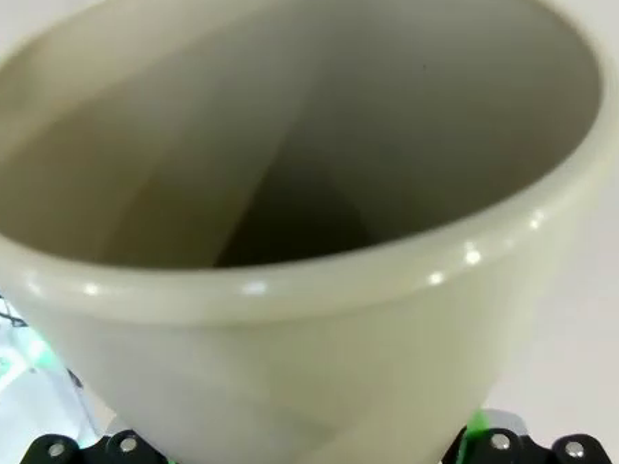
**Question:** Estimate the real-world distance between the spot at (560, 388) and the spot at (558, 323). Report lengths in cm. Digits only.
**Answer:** 6.6

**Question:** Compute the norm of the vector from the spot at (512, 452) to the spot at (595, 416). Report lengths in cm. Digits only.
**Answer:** 39.0

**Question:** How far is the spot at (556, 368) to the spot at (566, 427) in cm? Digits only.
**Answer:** 7.2

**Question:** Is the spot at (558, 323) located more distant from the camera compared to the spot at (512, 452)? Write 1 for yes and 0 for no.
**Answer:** 1

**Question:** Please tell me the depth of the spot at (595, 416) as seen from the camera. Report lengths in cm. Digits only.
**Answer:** 38.7

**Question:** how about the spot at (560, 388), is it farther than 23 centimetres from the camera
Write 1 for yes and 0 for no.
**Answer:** 1

